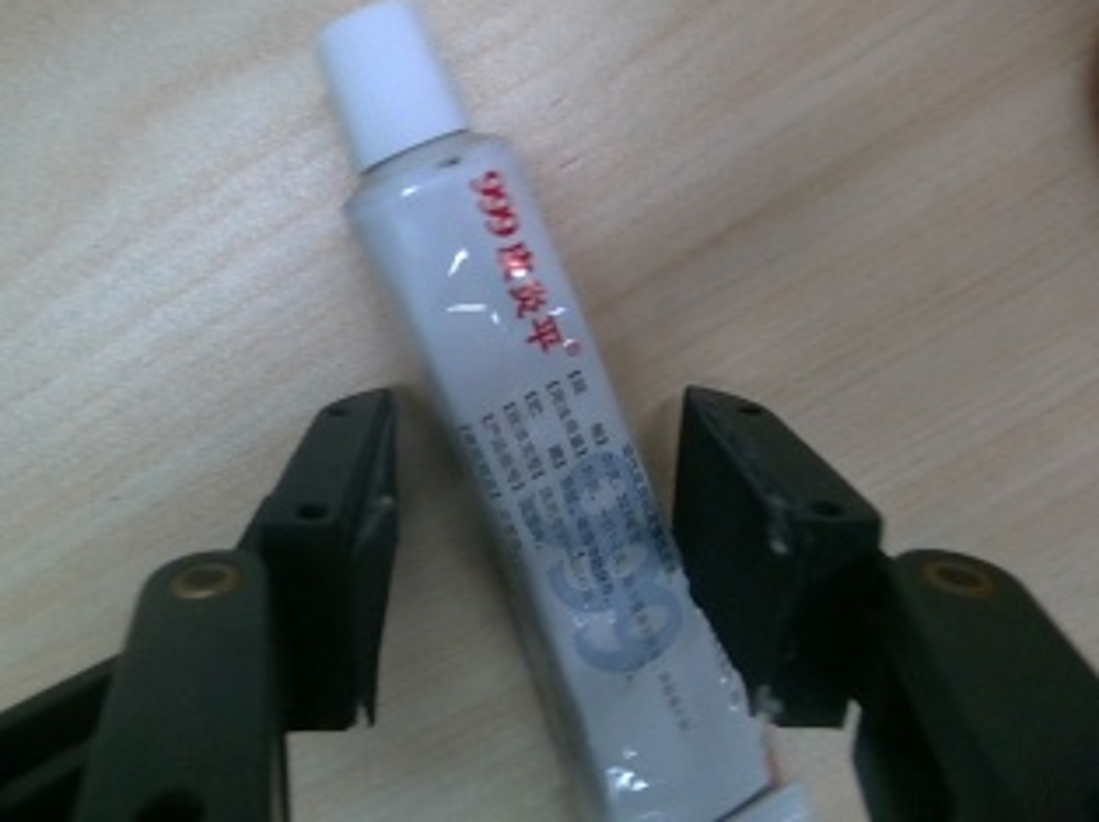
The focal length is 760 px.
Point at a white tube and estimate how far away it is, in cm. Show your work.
Location: (642, 690)
Opposite edges: (459, 448), (607, 385)
Size in pixels = sqrt((607 - 459)^2 + (448 - 385)^2) = 161 px
Real size ≈ 2.0 cm
Depth = focal length * real size / size in pixels = 760 * 2.0 / 161 = 9.4 cm
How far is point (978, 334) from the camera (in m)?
0.11
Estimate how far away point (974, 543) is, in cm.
11.7
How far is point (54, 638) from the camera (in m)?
0.11
